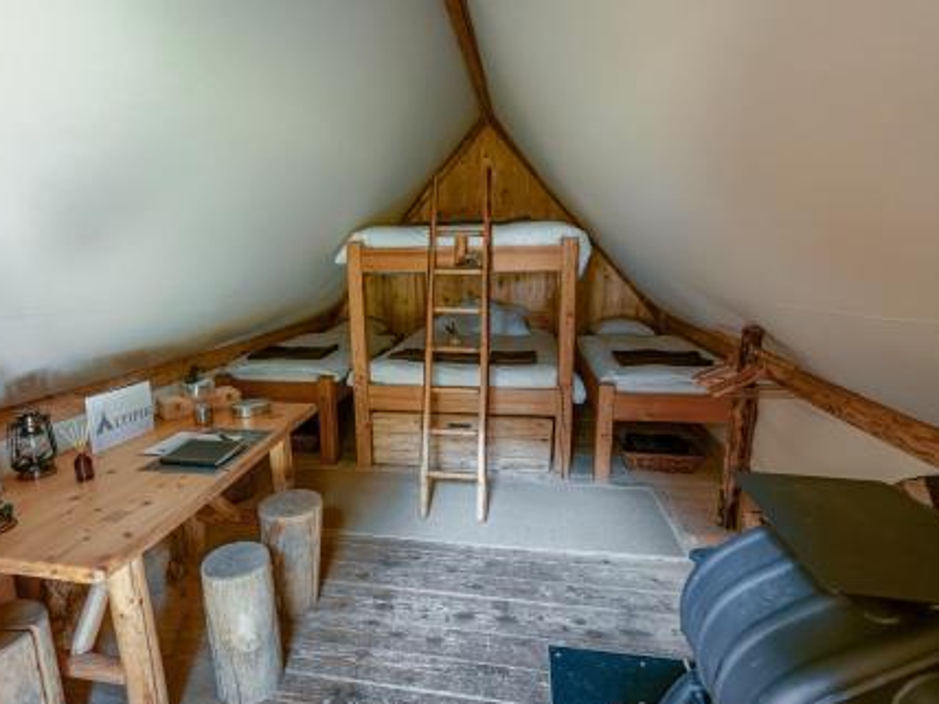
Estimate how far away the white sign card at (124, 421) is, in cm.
194.9
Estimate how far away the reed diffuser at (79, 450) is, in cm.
180.5
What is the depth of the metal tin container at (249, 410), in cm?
227.6
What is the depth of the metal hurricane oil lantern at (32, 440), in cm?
165.4
